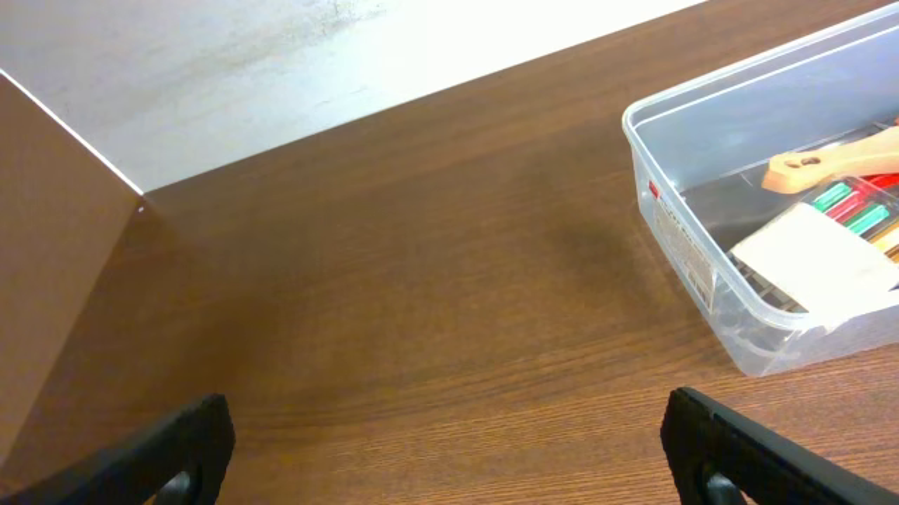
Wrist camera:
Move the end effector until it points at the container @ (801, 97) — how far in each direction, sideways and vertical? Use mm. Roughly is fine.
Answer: 256 millimetres right / 30 millimetres up
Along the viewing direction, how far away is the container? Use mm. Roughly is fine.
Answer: 329 millimetres
